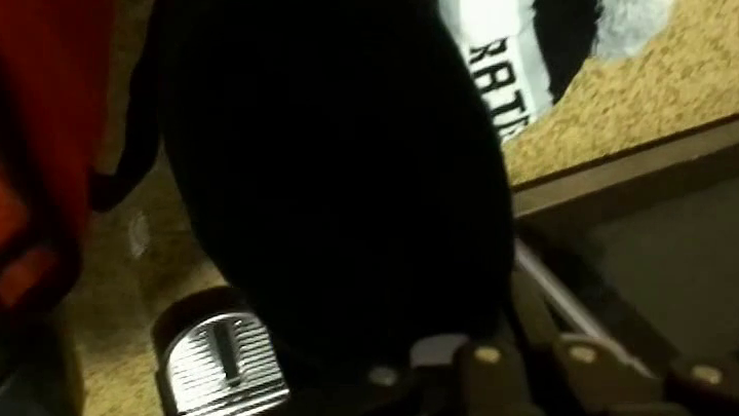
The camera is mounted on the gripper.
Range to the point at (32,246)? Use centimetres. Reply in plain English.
The camera sees the point at (32,246) at a depth of 39.6cm.
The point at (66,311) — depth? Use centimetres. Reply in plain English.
The point at (66,311) sits 52.3cm from the camera.
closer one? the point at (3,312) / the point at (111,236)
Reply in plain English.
Between the point at (3,312) and the point at (111,236), the one that comes first in depth is the point at (3,312).
